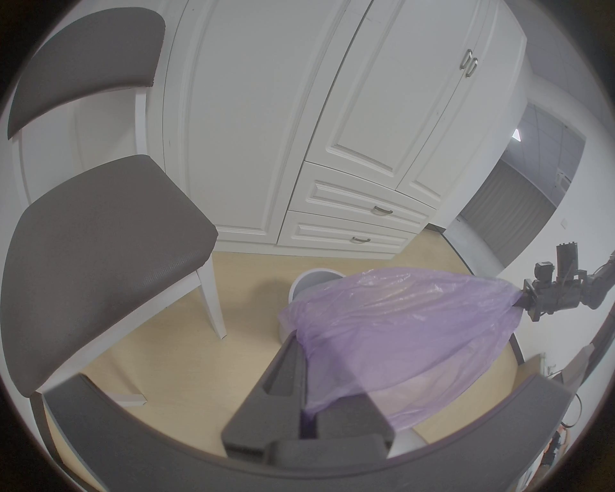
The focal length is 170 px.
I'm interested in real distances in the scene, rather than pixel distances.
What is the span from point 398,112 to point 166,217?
61.9 cm

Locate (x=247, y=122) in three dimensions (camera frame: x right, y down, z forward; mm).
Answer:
(-149, -311, 342)

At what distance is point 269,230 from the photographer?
0.63m

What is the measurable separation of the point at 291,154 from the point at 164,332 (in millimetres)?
666

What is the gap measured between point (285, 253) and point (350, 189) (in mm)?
403

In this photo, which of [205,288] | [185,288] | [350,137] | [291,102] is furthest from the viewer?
[350,137]

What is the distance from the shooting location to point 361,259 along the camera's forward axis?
954 millimetres

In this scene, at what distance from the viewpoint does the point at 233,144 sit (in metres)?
0.37

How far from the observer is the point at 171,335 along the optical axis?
0.39m

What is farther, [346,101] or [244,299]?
[244,299]

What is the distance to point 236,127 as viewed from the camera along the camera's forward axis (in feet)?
1.12

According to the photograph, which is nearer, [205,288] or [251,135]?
[205,288]

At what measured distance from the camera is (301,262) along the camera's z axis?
0.79 m

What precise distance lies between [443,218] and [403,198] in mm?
1810

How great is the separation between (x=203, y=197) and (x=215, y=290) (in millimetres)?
348

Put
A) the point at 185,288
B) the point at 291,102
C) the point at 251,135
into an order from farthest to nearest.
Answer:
the point at 251,135 > the point at 291,102 > the point at 185,288

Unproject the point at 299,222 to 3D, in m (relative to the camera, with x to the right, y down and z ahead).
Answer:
(-0.029, -0.094, 0.636)

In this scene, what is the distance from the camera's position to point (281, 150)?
0.42 meters

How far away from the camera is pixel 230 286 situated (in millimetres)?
584

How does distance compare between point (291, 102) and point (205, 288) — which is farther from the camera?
point (291, 102)

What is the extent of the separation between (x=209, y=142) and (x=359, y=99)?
41.3cm

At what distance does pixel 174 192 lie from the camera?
8.15 inches

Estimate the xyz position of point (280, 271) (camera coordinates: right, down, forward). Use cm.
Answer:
(-11.7, 10.5, 71.3)
